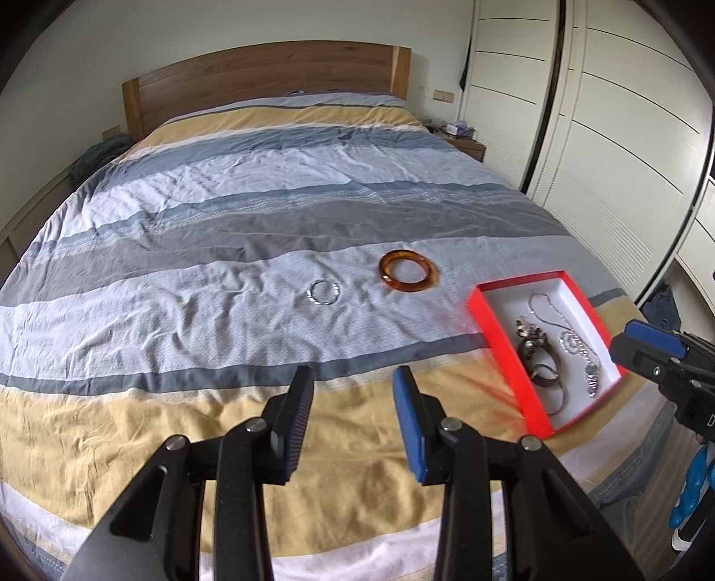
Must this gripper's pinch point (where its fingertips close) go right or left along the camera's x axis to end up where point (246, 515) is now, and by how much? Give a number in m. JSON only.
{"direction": "left", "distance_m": 0.023}

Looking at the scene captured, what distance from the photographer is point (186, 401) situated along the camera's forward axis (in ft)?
0.74

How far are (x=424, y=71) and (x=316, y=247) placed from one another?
1.86 metres

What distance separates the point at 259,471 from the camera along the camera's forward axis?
63 mm

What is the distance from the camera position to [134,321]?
0.913 ft

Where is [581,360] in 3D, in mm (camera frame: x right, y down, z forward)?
(327, 85, 287)

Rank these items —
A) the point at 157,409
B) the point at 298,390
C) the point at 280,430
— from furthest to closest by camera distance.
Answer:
1. the point at 157,409
2. the point at 298,390
3. the point at 280,430

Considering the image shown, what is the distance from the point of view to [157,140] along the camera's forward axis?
90.8 cm

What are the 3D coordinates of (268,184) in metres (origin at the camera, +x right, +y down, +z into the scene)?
(-0.199, -0.269, 0.575)

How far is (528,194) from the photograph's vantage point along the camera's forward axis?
4.205ft

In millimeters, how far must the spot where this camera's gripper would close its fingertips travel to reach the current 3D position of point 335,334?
175

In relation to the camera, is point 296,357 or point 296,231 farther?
point 296,231

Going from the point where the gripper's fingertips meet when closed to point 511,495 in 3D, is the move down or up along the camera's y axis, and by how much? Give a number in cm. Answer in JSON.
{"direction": "down", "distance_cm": 1.9}

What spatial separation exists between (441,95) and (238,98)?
138.8 cm

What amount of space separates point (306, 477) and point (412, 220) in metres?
0.43

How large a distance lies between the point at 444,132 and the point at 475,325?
1.77 m

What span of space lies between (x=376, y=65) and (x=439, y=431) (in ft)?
6.28

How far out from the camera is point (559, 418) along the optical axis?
23.5 cm

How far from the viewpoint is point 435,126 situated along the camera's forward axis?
1638mm

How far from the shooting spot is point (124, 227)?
0.44 metres

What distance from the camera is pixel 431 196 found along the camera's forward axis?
1.845 feet

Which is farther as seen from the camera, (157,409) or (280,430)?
(157,409)

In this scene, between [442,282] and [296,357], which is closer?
[296,357]

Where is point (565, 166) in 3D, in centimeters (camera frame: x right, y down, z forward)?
(107.3, -68.1, 95.7)

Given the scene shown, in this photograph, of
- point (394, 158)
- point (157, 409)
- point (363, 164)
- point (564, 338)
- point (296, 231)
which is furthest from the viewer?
point (394, 158)

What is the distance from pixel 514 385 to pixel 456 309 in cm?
12.3

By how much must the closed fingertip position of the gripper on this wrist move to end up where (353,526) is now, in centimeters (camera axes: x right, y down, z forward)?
(0.0, 14.8, 3.6)
